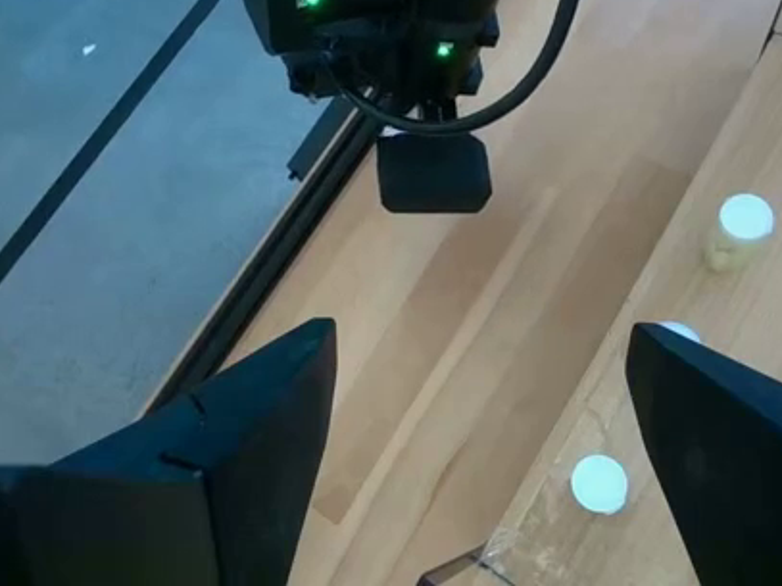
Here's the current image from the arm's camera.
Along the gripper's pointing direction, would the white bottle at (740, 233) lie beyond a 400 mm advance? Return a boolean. false
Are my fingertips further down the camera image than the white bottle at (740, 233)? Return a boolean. true
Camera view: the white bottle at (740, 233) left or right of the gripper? right
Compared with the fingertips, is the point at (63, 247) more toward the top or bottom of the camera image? top
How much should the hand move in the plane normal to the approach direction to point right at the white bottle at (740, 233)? right by 155 mm, down by 51 mm
